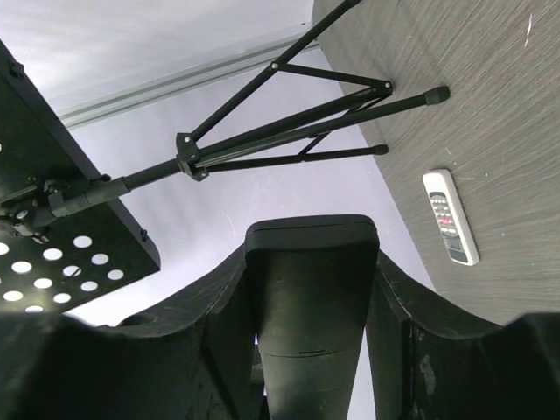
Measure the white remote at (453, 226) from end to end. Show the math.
True span ≈ 13.6 cm
Endpoints: (434, 169), (467, 265)
Span in pixels = √((467 − 434)² + (265 − 169)²) = 102 px
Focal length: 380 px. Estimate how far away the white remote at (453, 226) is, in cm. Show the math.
Distance from the camera = focal length × true span ÷ span in pixels = 380 × 13.6 ÷ 102 = 50.7 cm
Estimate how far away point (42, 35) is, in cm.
57.7
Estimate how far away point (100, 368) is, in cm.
4.5
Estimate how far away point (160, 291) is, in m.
0.70
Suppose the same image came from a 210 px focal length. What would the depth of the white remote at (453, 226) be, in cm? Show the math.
Distance from the camera = focal length × true span ÷ span in pixels = 210 × 13.6 ÷ 102 = 28.0 cm
